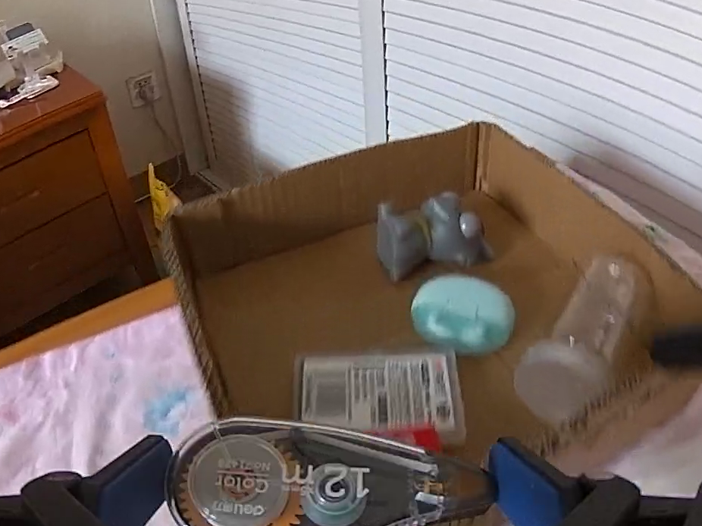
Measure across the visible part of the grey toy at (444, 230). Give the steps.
Real size ≈ 6.9 cm
Edges: (377, 244), (481, 223)
Apparent size = √((481 - 377)² + (244 - 223)²) = 106 px
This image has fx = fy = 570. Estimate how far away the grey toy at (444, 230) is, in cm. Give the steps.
Distance from the camera = focal length × real size / apparent size = 570 × 6.9 / 106 = 37.1 cm
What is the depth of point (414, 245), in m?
0.353
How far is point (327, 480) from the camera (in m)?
0.135
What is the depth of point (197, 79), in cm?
139.6
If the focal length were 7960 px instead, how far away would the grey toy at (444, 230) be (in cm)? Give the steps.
Distance from the camera = focal length × real size / apparent size = 7960 × 6.9 / 106 = 518.2 cm
